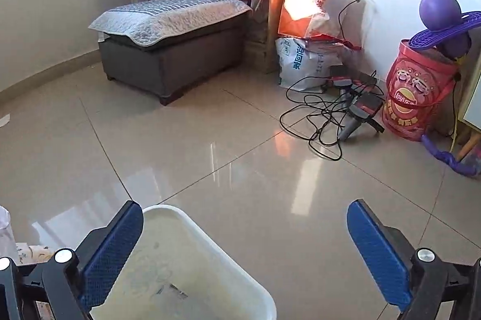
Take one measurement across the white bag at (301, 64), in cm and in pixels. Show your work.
Physical size ~ 28.4 cm
Opposite edges: (279, 64), (341, 64)
Size in pixels = 341 - 279 = 62 px
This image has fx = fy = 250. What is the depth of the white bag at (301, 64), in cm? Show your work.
Distance = focal length * physical size / size in pixels = 250 * 28.4 / 62 = 114.5 cm
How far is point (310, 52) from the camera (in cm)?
102.7
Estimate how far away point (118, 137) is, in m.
0.834
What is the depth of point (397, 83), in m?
0.828
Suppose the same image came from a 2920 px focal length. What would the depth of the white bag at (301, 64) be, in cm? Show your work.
Distance = focal length * physical size / size in pixels = 2920 * 28.4 / 62 = 1337.5 cm
